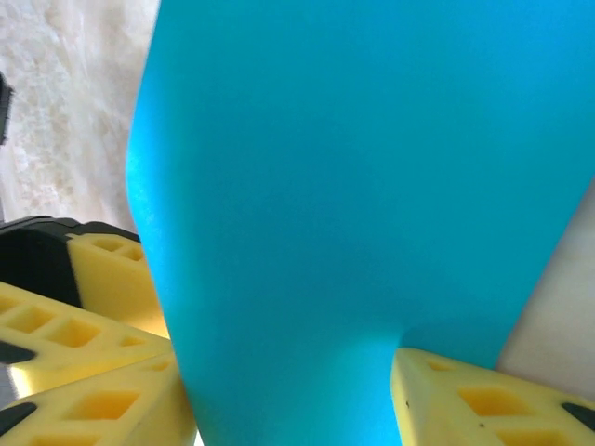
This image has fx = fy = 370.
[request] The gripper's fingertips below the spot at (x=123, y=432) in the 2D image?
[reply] no
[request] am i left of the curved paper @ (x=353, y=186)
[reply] yes
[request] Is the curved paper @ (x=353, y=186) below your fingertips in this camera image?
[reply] no
